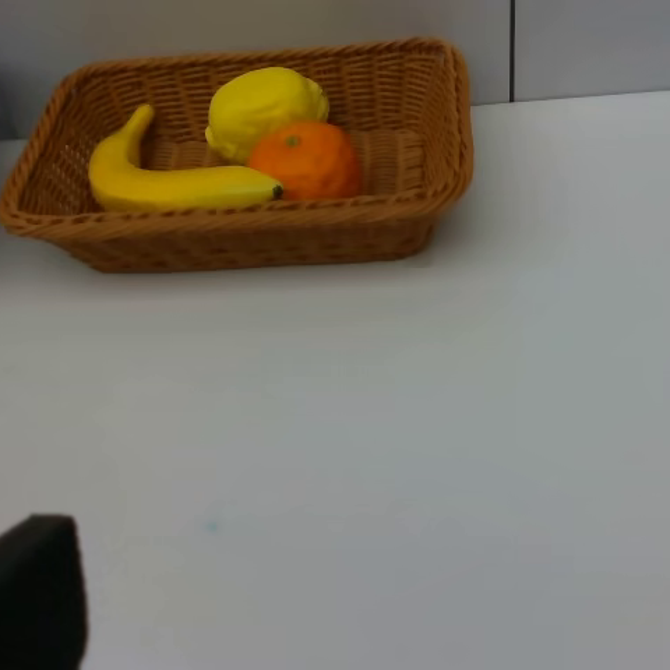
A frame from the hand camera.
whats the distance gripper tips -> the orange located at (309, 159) It's 439 mm.
